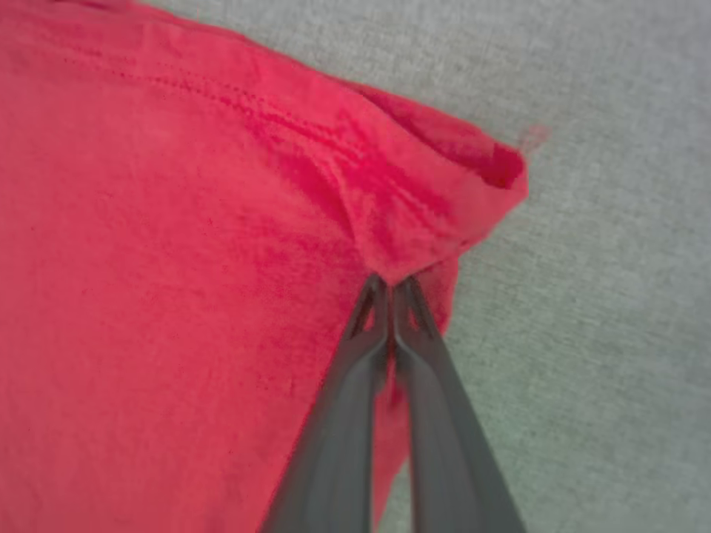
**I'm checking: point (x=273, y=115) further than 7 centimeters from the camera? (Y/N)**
Y.

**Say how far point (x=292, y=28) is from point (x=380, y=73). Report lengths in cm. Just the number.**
2.9

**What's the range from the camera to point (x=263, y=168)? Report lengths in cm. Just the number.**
10.7

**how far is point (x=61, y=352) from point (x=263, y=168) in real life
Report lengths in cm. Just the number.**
8.5

